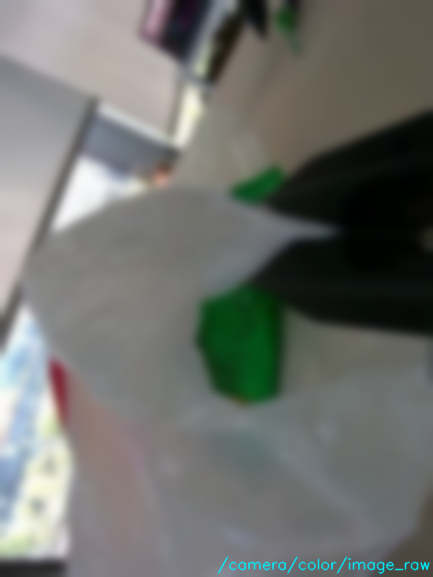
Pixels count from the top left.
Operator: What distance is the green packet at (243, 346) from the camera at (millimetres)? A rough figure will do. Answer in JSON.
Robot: {"answer_mm": 233}
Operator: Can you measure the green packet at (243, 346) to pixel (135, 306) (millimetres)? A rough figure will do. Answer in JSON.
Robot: {"answer_mm": 157}
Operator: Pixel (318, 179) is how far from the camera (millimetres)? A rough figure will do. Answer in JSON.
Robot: {"answer_mm": 61}
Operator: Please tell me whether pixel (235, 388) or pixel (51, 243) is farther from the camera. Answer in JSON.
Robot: {"answer": "pixel (235, 388)"}
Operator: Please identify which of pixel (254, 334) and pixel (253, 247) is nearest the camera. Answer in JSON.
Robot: {"answer": "pixel (253, 247)"}
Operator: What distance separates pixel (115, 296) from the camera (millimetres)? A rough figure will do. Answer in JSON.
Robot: {"answer_mm": 85}
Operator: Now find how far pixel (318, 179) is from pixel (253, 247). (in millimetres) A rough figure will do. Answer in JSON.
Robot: {"answer_mm": 17}
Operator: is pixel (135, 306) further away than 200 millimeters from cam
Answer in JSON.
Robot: {"answer": false}
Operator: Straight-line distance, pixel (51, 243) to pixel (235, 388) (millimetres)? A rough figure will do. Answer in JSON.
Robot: {"answer_mm": 164}
